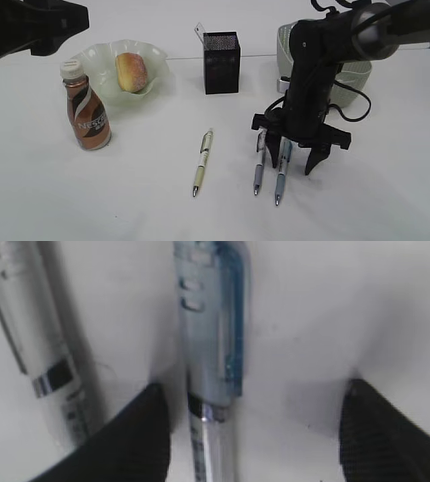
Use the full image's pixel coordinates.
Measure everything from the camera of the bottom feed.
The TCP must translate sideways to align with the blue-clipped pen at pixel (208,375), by 1.1 centimeters to the left.
